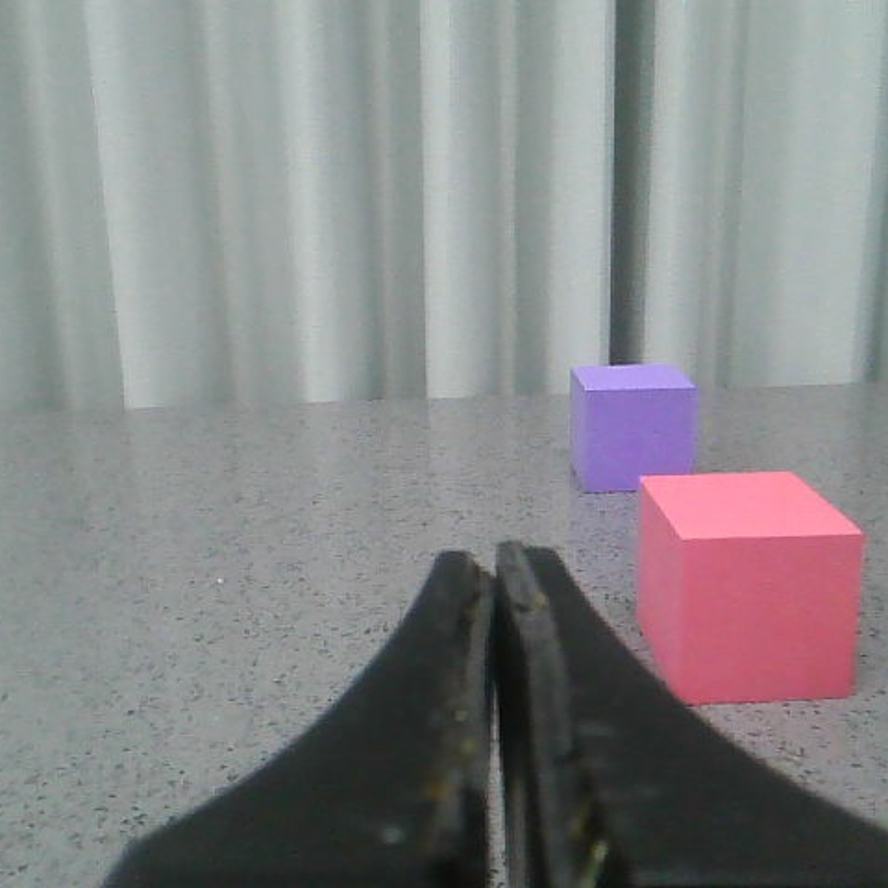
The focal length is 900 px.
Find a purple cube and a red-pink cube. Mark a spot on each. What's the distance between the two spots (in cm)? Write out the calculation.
Purple cube: pixel (633, 424), depth ≈ 50.1 cm
Red-pink cube: pixel (750, 581), depth ≈ 29.9 cm
Difference across the image ≈ 4.7 cm
Depth difference = 50.1 - 29.9 = 20.2 cm
Distance = √(difference across the image² + depth difference²) = √(4.7² + 20.2²) = 20.7 cm
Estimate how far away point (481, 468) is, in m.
0.56
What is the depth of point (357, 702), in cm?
7.7
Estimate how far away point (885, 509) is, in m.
0.48
